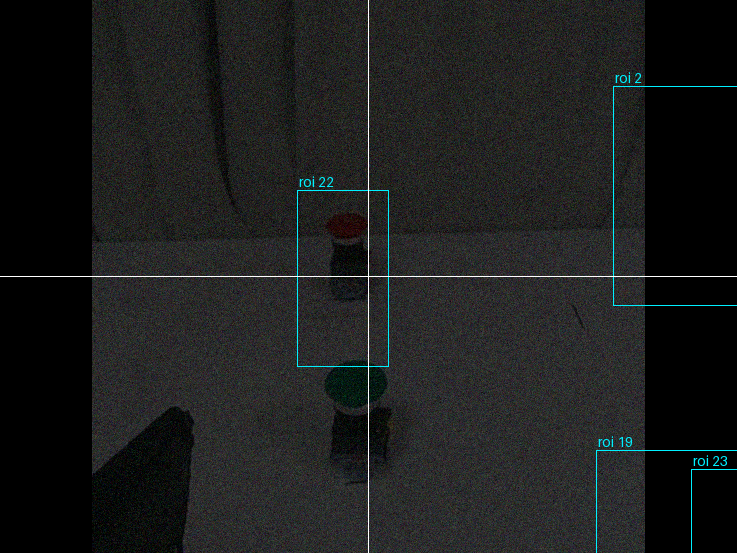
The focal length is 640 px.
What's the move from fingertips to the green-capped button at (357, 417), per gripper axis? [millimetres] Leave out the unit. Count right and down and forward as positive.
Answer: [-18, +204, +215]
